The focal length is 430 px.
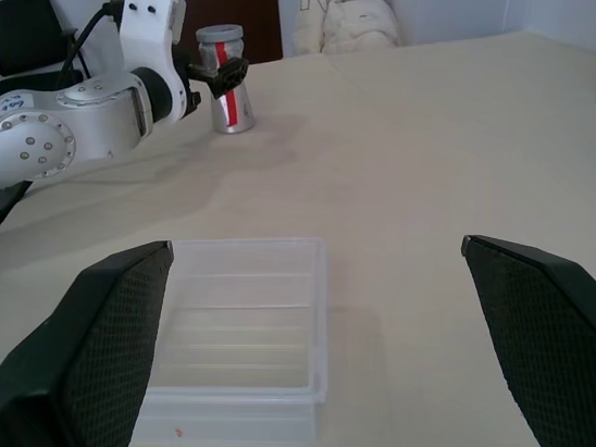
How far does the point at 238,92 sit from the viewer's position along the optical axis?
1.584 feet

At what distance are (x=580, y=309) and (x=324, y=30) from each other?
4.641 ft

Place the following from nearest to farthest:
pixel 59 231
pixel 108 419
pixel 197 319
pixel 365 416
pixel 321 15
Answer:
pixel 108 419, pixel 365 416, pixel 197 319, pixel 59 231, pixel 321 15

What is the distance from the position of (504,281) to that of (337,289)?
19.6cm

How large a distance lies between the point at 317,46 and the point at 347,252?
1.218 meters

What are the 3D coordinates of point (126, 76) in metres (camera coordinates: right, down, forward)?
(-0.145, -0.125, 0.353)

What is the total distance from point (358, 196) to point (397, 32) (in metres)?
1.074

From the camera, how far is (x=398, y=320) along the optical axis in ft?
0.840

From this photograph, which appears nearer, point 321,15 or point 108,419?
point 108,419

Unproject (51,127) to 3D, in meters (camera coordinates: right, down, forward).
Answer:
(-0.185, -0.072, 0.310)

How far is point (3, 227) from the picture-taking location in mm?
361

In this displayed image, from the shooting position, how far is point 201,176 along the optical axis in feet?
1.368

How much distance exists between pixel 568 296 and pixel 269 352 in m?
0.192

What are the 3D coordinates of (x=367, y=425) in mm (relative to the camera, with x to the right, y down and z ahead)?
(33, 96, 205)

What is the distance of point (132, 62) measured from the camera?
37.1cm

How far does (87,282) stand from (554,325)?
0.258 ft

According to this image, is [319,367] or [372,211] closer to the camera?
[319,367]

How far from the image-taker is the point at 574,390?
6.7 centimetres

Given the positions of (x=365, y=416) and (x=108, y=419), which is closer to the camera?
(x=108, y=419)

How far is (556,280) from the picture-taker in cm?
7.2

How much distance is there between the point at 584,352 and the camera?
6.5 centimetres

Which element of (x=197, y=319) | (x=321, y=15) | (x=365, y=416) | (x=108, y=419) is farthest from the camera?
(x=321, y=15)

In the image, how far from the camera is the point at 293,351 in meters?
0.241
